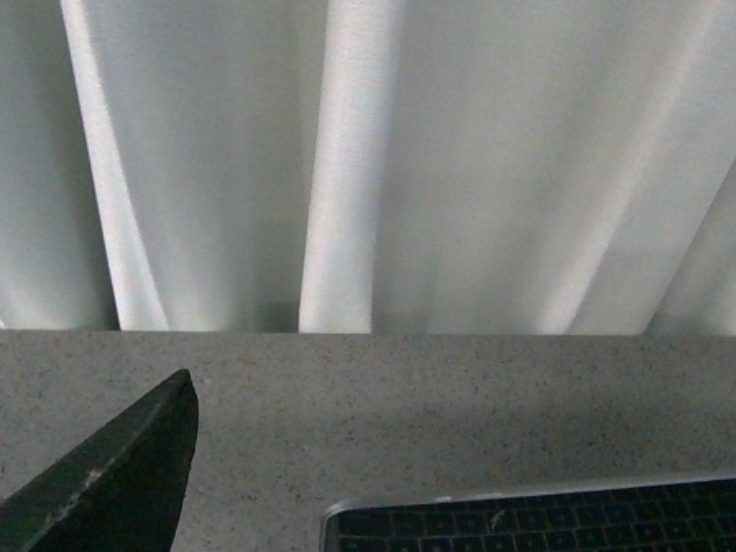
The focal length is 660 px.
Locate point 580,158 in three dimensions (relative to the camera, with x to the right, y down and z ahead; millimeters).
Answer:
(145, -80, 439)

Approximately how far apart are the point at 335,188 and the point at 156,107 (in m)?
0.110

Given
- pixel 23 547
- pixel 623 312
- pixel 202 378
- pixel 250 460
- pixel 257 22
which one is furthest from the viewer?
pixel 623 312

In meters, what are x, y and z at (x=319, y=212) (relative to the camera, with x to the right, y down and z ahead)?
(-0.030, -0.040, 0.417)

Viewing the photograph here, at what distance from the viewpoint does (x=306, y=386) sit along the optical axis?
471mm

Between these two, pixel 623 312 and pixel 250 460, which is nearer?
pixel 250 460

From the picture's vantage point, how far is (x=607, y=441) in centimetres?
45.7

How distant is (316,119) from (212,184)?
0.255ft

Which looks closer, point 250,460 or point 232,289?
point 250,460

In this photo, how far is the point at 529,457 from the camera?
443 mm

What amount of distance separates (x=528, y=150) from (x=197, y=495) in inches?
11.99

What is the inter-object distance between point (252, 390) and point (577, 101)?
0.961 ft

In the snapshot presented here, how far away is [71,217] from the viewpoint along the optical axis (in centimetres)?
44.4

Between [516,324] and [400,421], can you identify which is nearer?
[400,421]

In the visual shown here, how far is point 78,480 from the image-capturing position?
0.076 metres

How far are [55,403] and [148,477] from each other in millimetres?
407

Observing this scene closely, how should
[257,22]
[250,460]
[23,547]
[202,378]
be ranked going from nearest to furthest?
[23,547]
[257,22]
[250,460]
[202,378]

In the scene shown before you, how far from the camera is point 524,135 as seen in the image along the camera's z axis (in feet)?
1.406

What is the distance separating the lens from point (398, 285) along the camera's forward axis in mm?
506

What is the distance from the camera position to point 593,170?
439 mm

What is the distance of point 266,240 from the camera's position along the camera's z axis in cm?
48.2

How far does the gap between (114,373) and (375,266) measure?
196 millimetres

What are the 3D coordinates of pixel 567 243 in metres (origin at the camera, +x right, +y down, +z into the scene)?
(0.149, -0.024, 0.481)
